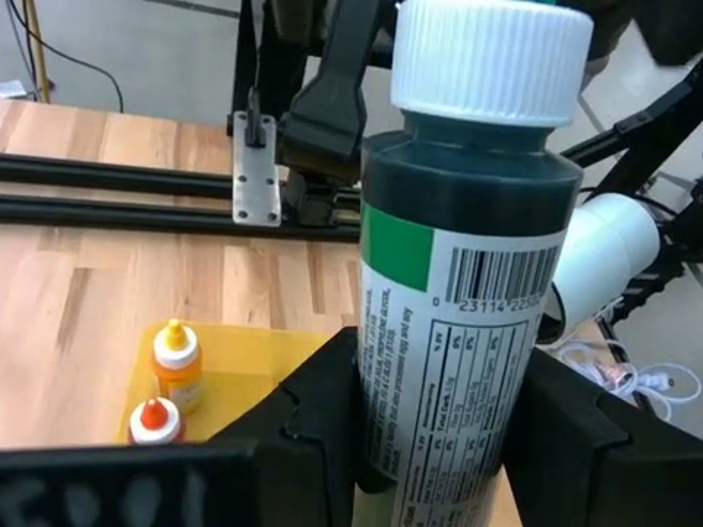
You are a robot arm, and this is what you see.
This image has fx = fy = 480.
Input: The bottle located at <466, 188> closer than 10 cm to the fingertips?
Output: Yep
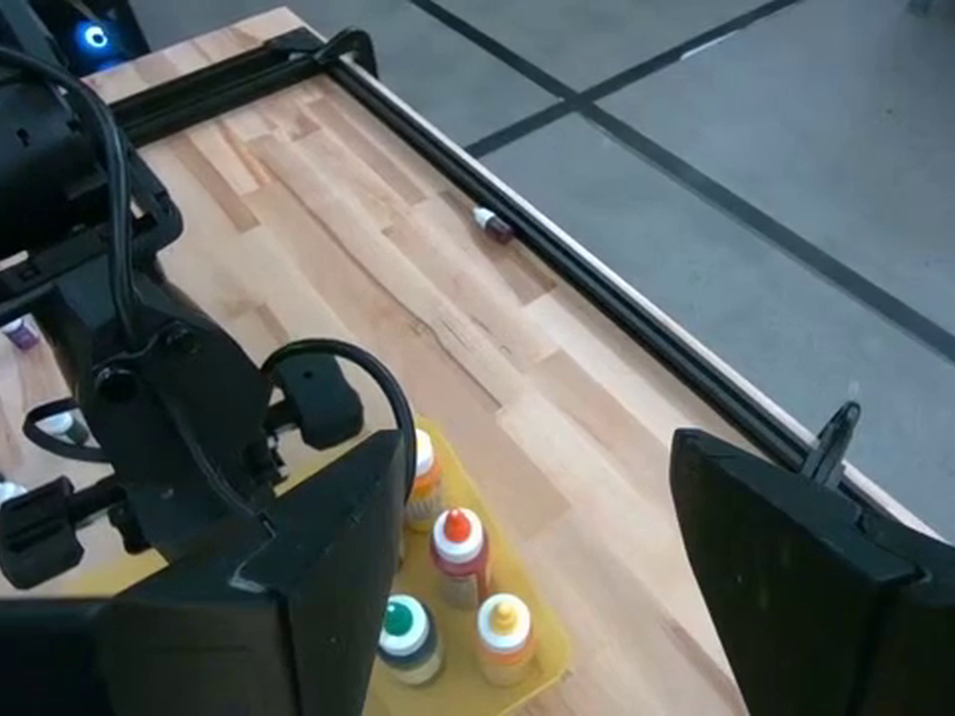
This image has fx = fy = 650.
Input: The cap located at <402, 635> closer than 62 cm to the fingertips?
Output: Yep
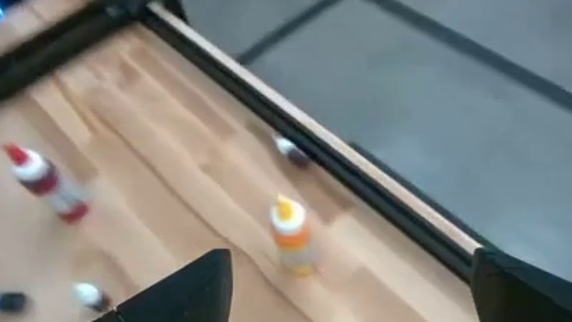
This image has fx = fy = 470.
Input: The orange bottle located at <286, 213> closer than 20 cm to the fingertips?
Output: Nope
